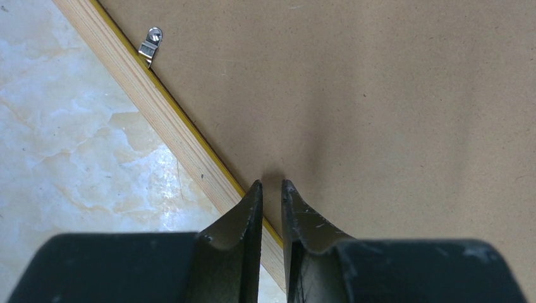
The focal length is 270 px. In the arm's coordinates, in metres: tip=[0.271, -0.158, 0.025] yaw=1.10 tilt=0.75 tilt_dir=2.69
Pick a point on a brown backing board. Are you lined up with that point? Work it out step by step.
Brown backing board: at (361, 98)
Where the gripper would land if lowered vertically: (272, 182)
Gap right in the image ~ 0.048 m
Gap up in the image ~ 0.048 m
Image right, in the arm's axes = (cos(yaw), sin(yaw)) = (cos(1.10), sin(1.10)) = (0.454, 0.891)
Image up, in the arm's axes = (-sin(yaw), cos(yaw)) = (-0.891, 0.454)
Move = gap right * image right + gap up * image up = 0.048 * (0.454, 0.891) + 0.048 * (-0.891, 0.454) = (-0.021, 0.065) m
New position = tip + move = (0.271, -0.158) + (-0.021, 0.065) = (0.250, -0.093) m
Length of the move = sqrt((-0.021)**2 + 0.065**2) = 0.068 m
Lined up (within 0.02 m)? 0.068 >= 0.02, so no
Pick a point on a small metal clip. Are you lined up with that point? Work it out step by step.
Small metal clip: at (150, 44)
Where the gripper would land if lowered vertically: (272, 182)
Gap right in the image ~ -0.066 m
Gap up in the image ~ 0.076 m
Image right, in the arm's axes = (cos(yaw), sin(yaw)) = (cos(1.10), sin(1.10)) = (0.454, 0.891)
Image up, in the arm's axes = (-sin(yaw), cos(yaw)) = (-0.891, 0.454)
Move = gap right * image right + gap up * image up = -0.066 * (0.454, 0.891) + 0.076 * (-0.891, 0.454) = (-0.098, -0.024) m
New position = tip + move = (0.271, -0.158) + (-0.098, -0.024) = (0.173, -0.182) m
Length of the move = sqrt((-0.098)**2 + (-0.024)**2) = 0.101 m
Lined up (within 0.02 m)? 0.101 >= 0.02, so no
